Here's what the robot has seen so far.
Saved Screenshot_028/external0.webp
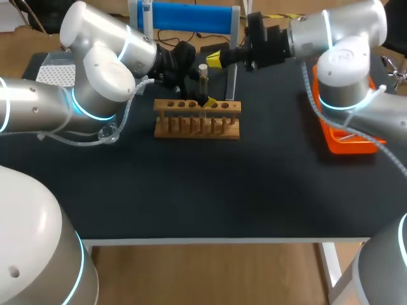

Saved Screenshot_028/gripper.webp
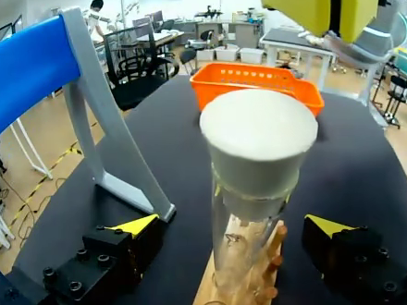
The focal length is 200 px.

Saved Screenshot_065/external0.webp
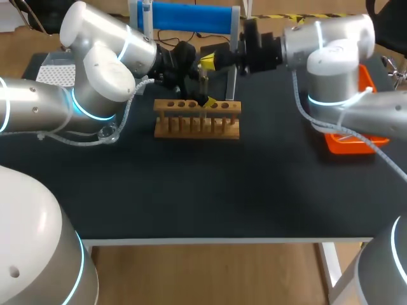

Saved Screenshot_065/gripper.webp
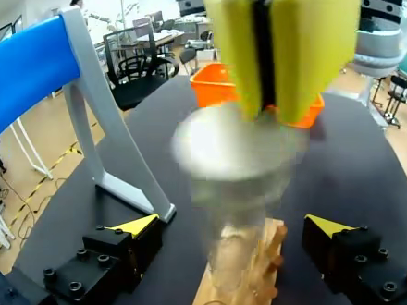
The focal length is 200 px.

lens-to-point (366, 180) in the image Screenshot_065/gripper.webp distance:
0.26 m.
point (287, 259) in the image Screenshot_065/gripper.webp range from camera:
0.20 m.
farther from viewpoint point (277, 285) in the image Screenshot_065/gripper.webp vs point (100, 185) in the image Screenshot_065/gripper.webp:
Point (100, 185) in the image Screenshot_065/gripper.webp.
